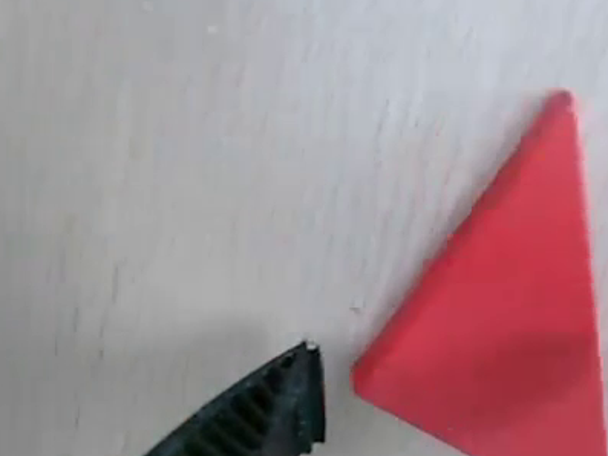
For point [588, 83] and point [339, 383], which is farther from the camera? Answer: Point [339, 383].
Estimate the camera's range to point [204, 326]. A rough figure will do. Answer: 0.15 m.
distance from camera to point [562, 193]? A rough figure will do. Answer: 0.13 m.
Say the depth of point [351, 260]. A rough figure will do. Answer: 0.14 m.
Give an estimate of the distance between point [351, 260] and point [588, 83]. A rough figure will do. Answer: 0.06 m.
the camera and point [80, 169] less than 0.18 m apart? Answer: Yes.
